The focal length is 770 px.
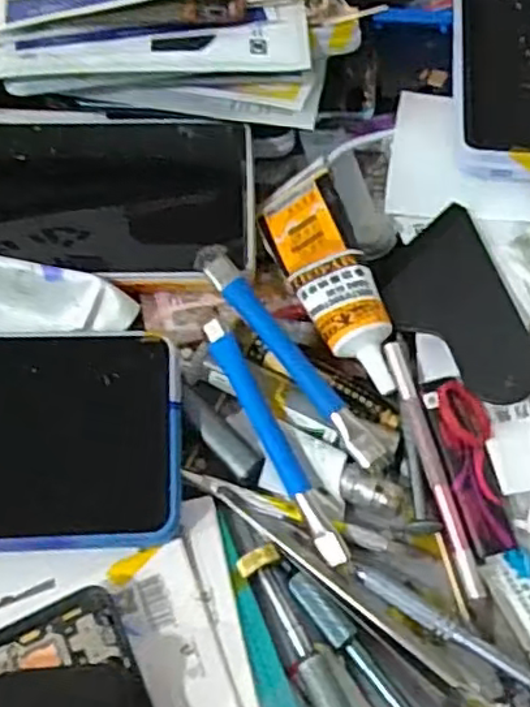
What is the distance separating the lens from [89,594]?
31.2 centimetres

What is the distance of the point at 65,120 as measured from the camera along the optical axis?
43.1cm

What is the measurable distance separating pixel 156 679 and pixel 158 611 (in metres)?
0.03

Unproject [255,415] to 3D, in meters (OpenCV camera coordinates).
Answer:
(-0.004, 0.029, 0.355)

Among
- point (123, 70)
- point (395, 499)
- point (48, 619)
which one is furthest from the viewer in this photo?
point (123, 70)

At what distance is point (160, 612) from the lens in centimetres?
32.3

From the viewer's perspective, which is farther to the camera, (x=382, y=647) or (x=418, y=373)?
(x=418, y=373)

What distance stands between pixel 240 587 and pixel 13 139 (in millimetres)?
277

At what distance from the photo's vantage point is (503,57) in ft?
1.50

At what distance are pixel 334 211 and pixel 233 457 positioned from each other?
13.6 centimetres

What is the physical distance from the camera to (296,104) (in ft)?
1.34

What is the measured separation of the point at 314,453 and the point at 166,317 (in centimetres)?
10.9

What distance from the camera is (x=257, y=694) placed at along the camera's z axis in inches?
12.21

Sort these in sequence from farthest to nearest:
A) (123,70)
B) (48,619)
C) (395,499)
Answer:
(123,70)
(395,499)
(48,619)

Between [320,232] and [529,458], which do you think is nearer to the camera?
[529,458]

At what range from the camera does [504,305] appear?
37.0cm

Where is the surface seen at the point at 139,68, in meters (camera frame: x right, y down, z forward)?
(-0.063, -0.144, 0.383)

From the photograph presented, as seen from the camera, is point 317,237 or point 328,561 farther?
point 317,237

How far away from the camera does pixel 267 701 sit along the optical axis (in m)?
0.31

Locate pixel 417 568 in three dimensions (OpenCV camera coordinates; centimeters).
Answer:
(6.7, 9.5, 34.5)

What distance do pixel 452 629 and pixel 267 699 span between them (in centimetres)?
8.0

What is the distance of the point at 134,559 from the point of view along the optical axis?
336 mm

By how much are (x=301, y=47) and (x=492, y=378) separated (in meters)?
0.19
